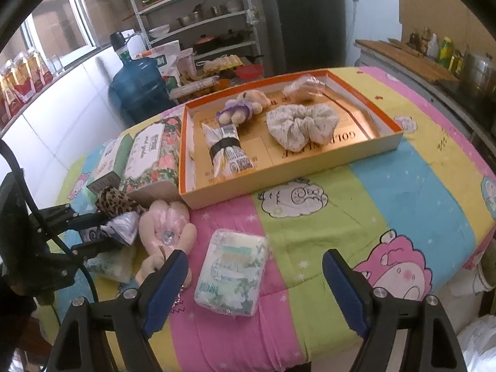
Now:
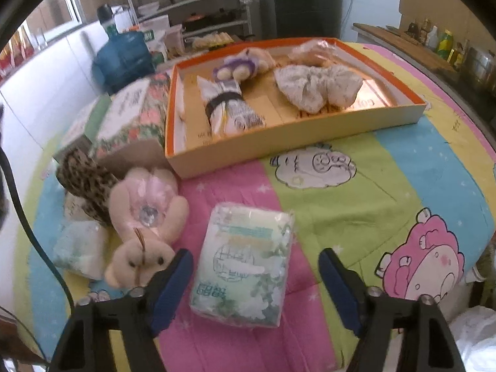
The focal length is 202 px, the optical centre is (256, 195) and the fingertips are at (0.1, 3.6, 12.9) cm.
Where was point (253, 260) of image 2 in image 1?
[237, 269]
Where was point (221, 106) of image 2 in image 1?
[220, 152]
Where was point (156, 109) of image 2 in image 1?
[171, 154]
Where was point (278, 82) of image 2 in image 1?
[268, 125]
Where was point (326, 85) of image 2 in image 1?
[307, 126]
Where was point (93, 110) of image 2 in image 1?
[118, 149]
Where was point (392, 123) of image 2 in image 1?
[369, 154]
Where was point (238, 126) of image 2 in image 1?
[232, 169]
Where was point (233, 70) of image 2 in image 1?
[232, 115]
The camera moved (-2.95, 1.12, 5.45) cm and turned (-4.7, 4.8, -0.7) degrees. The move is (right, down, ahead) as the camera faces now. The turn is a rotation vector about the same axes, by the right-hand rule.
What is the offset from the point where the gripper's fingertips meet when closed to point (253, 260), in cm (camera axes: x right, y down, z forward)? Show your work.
Match in image 1: (237, 269)
Lens distortion: small
Corrected for the turn = (237, 269) rotated by (4.7, -4.8, 0.7) degrees = (220, 251)
Shift in x = 220 - 253 = -33 px
Pixels from centre = 220 - 256 = -36 px
Depth = (focal length · move right - pixels from centre · move ahead) / shift = (202 · (-2.95) - (-36) · 5.45) / (-33) = (-595.9 - (-196.2)) / (-33) = -399.7 / (-33) = 12.1 cm
Right of the camera = (x - centre x) · depth / focal length = (253 - 256) · 12.1 / 202 = -0.2 cm
Down from the camera = (y - centre y) · depth / focal length = (260 - 195) · 12.1 / 202 = 3.9 cm
Offset = (right, down, depth) - fingertips = (-0.2, 3.9, 12.1) - (0.1, 3.6, 12.9) = (-0.3, 0.3, -0.8) cm
Would the fingertips close on that exact spot? yes
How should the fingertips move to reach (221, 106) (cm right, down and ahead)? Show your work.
Match in image 1: (220, 152)
Lens distortion: too large to triangulate
Depth by eye ≈ 17.4 cm
Right of the camera ≈ -3.3 cm
Down from the camera ≈ -8.3 cm
Offset = (right, down, depth) - fingertips = (-3.3, -8.3, 17.4) - (0.1, 3.6, 12.9) = (-3.4, -11.9, 4.5) cm
Would the fingertips close on that exact spot? no
